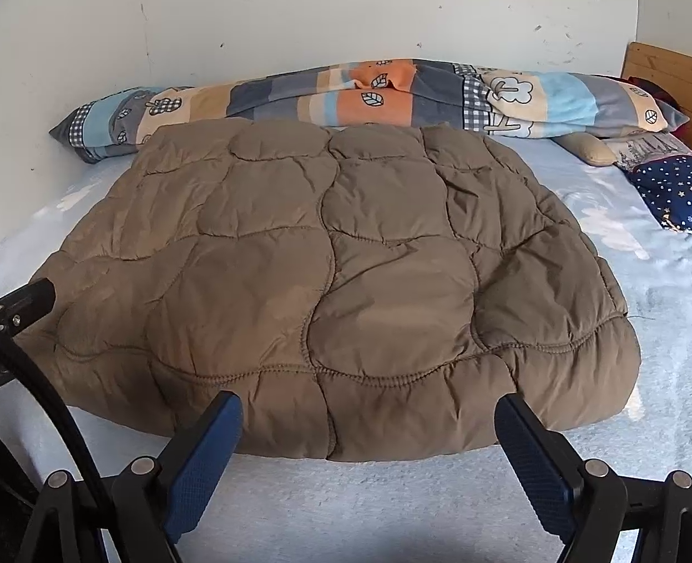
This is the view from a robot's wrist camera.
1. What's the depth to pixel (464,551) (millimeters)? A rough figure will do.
About 149 millimetres.
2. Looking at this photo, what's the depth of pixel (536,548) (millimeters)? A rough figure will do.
The depth is 138 millimetres.
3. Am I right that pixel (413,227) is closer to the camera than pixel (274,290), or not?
No
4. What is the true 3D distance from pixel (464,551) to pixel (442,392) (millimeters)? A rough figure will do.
~109 millimetres
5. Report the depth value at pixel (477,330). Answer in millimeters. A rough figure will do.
189 millimetres or so.
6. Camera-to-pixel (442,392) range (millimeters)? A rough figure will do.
Depth: 163 millimetres.
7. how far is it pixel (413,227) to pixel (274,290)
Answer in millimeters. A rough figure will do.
Looks like 107 millimetres.
